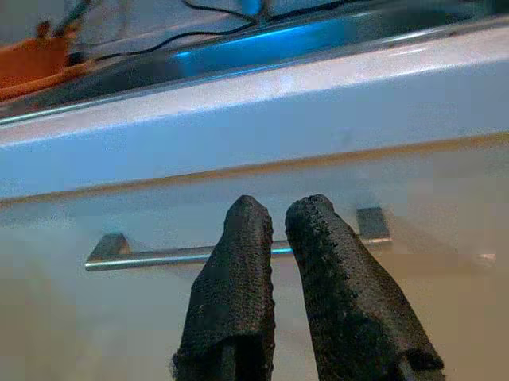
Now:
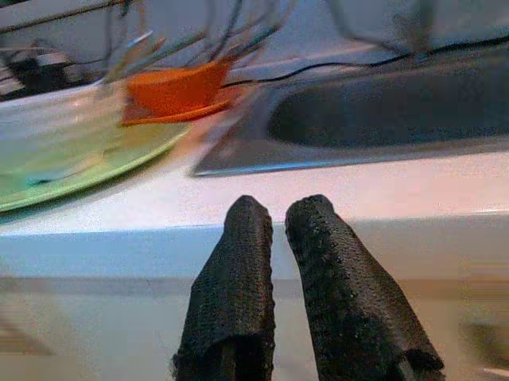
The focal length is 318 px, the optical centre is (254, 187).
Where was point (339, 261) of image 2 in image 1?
on the gripper
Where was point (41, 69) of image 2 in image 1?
out of view
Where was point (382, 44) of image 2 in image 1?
[233, 12]
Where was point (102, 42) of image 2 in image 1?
out of view
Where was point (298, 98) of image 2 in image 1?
[144, 68]
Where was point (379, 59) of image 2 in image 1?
[232, 27]
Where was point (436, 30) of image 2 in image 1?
out of view
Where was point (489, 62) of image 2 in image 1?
[304, 24]
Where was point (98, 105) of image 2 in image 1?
out of view
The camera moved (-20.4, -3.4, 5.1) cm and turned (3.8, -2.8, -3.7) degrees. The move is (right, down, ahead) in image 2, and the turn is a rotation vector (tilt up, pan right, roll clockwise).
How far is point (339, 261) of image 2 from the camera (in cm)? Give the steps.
Same point in image 1: it moves with the camera, so can't triangulate
Depth ~ 6.8 cm
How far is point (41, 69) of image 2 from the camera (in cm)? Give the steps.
Same point in image 1: out of view, so can't triangulate
Depth ~ 58.7 cm
